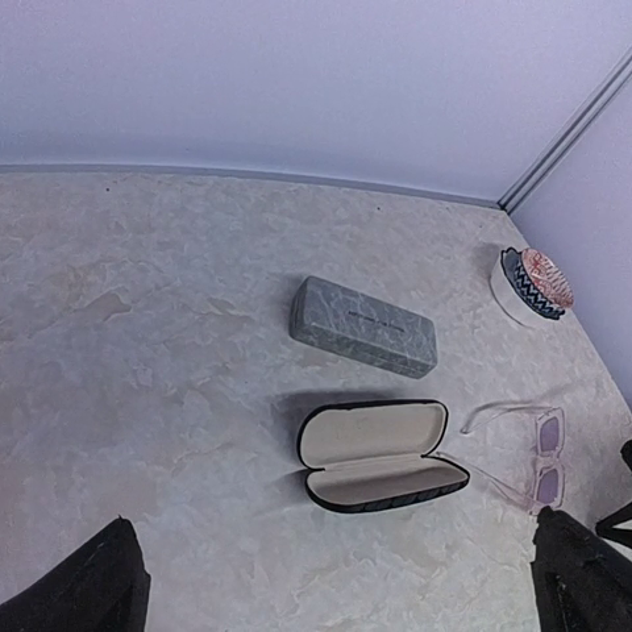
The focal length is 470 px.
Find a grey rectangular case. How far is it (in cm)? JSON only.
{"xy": [336, 319], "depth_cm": 46.3}
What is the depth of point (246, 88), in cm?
51.2
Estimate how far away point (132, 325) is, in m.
0.39
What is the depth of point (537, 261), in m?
0.70
